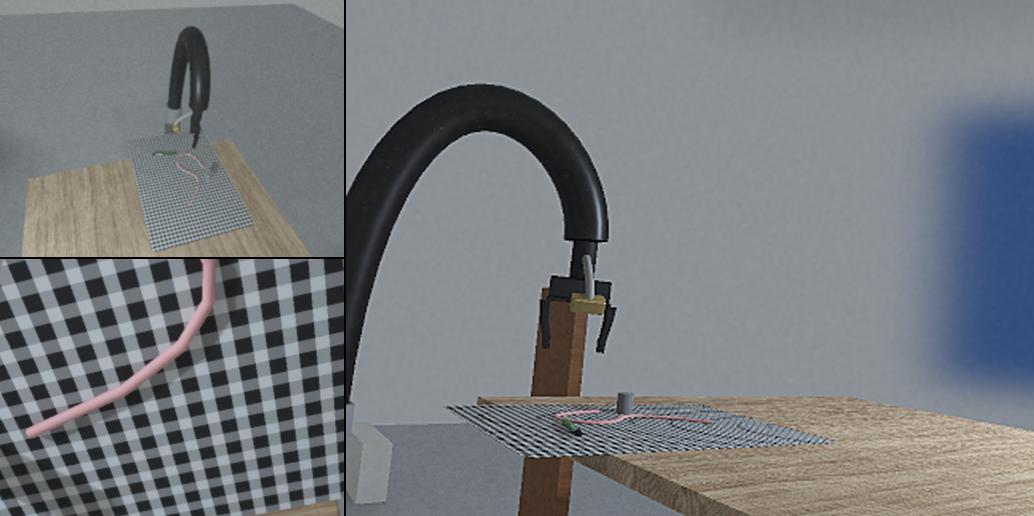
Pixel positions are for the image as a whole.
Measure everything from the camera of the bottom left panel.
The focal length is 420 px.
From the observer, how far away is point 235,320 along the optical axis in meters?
0.186

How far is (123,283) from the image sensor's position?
0.176m

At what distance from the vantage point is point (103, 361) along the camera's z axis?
7.67 inches

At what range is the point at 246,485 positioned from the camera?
23.6cm

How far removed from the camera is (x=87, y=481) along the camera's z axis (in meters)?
0.232

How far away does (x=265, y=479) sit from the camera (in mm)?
234

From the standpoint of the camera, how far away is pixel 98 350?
19.2 cm

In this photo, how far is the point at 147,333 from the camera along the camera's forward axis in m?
0.188
